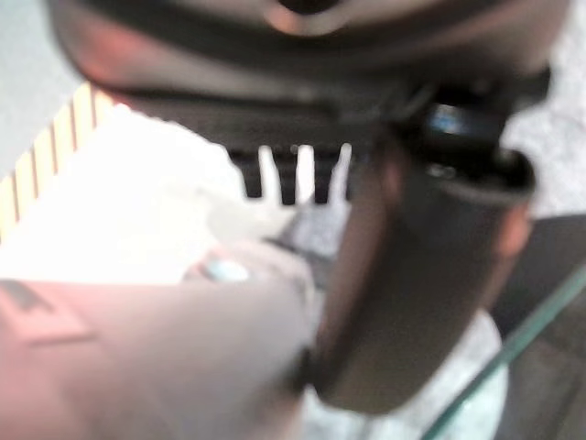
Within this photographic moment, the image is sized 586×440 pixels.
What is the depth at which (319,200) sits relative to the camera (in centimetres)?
17.6

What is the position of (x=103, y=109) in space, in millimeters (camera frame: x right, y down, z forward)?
(-439, -265, 600)

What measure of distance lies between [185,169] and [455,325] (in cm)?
61.7

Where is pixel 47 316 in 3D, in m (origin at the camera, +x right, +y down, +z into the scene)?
(-0.077, 0.025, 0.082)

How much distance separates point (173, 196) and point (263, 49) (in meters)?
0.620

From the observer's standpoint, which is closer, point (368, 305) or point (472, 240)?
point (472, 240)

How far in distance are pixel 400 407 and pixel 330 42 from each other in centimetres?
12.3

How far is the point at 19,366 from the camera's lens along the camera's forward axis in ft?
0.229

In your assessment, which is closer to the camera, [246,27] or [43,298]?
[246,27]

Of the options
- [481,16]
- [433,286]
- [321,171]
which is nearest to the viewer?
[481,16]

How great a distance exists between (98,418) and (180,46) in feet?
0.292

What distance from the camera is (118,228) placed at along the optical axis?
0.601m

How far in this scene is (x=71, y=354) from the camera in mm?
79

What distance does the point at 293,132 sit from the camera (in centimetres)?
6.1

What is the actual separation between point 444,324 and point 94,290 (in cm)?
11.2

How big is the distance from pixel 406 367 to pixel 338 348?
22mm

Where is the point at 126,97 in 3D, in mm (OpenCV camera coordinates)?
(-33, -25, 51)

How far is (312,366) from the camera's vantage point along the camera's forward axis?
120 millimetres

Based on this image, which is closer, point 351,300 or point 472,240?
point 472,240

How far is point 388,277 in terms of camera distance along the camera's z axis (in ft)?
0.226

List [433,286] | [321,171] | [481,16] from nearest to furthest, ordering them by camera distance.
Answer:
[481,16] → [433,286] → [321,171]

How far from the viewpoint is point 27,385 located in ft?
0.223

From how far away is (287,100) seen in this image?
4.9 centimetres
